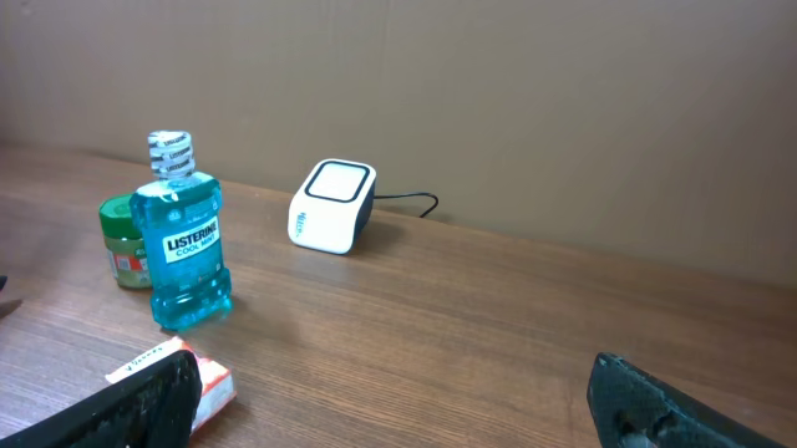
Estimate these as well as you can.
<question>Ignoring the half of the frame that the mouthwash bottle @ <176, 204> is missing from, which half remains to look at, right or left?
(A) left
(B) right</question>
<answer>A</answer>
<question>To extend this photo's scene beyond the green-lidded jar, continuing away from the gripper, should I add canvas on the left or right edge?
(A) right
(B) left</question>
<answer>B</answer>
